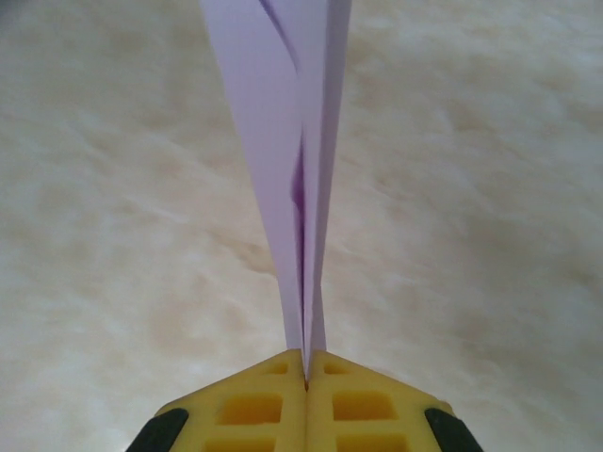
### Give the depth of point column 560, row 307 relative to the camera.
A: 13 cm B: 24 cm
B

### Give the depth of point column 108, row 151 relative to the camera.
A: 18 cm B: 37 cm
B

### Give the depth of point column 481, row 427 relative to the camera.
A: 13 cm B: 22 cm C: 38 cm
B

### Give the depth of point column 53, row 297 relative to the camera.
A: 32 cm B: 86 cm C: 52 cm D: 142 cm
A

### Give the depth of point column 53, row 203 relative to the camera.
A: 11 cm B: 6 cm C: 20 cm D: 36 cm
D

